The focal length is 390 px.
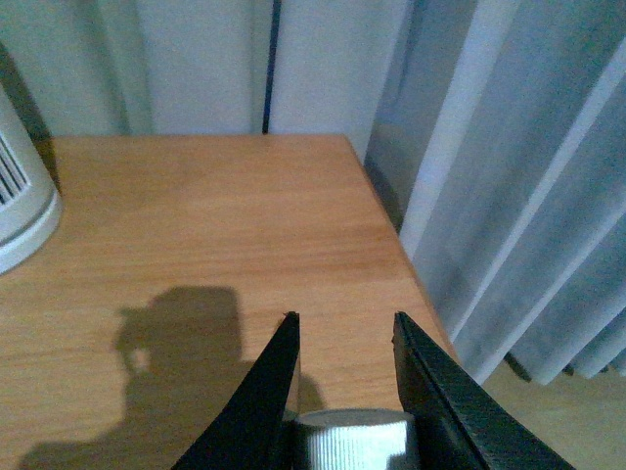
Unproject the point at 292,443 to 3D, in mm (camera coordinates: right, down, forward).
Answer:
(-4, 41, 78)

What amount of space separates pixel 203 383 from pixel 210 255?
96 millimetres

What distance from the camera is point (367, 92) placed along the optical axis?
0.407 metres

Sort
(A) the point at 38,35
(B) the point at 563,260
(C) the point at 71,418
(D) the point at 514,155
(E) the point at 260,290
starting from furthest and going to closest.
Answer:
1. (B) the point at 563,260
2. (D) the point at 514,155
3. (A) the point at 38,35
4. (E) the point at 260,290
5. (C) the point at 71,418

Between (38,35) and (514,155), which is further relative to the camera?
(514,155)

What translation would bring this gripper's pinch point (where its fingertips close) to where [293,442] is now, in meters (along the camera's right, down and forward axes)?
(-0.012, 0.018, -0.022)

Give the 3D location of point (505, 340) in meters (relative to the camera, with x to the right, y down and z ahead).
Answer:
(0.314, 0.165, 0.634)

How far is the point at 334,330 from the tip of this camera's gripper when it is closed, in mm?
145

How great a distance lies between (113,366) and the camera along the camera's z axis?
0.684 ft

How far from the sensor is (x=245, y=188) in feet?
1.104

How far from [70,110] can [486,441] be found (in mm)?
414

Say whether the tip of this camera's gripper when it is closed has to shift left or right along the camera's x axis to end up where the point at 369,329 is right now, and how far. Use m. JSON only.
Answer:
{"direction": "right", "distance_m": 0.027}

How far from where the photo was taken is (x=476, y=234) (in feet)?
1.619

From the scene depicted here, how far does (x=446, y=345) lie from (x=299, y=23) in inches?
11.09

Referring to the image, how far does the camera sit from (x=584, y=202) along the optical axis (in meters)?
0.473

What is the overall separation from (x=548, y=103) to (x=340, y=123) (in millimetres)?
206

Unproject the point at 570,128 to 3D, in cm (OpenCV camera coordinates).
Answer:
(24.2, -10.4, 36.2)

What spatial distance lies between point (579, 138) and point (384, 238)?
22.5 centimetres

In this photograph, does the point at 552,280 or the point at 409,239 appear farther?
the point at 552,280

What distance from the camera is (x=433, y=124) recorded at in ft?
1.136

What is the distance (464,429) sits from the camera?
0.064 m

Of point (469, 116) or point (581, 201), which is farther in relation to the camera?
point (581, 201)

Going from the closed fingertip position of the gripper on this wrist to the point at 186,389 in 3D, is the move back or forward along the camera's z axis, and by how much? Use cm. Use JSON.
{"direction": "forward", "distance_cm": 10.4}

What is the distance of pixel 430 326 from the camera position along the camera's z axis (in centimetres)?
25.2

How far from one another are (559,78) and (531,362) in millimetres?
570

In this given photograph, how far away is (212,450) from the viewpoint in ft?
0.196

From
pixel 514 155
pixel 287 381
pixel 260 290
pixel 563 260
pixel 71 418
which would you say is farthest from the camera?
pixel 563 260
